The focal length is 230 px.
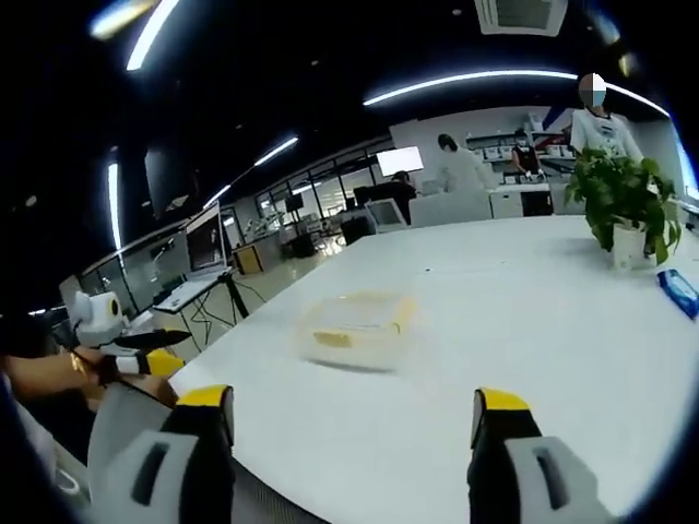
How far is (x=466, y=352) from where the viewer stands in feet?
0.963

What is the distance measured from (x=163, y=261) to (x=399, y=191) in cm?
507.4

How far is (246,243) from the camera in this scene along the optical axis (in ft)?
15.444

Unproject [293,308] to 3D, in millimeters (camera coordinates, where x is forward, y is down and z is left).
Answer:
(633, 79, 165)

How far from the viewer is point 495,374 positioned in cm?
23.5

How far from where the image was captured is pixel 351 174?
5077 mm

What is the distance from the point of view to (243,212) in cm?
513.7

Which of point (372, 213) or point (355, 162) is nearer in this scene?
point (372, 213)

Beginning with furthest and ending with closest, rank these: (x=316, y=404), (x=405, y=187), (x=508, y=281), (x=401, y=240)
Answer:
(x=405, y=187), (x=401, y=240), (x=508, y=281), (x=316, y=404)

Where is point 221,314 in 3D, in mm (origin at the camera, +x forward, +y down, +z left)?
(2961, 503, 1914)

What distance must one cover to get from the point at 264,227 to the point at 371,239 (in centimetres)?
455.9

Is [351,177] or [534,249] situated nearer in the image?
[534,249]

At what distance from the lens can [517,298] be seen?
14.03 inches

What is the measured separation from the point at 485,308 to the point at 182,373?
706mm

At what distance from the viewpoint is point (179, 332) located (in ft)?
0.929

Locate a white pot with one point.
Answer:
[628,249]

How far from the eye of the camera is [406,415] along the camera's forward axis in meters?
0.233

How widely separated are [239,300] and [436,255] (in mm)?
807
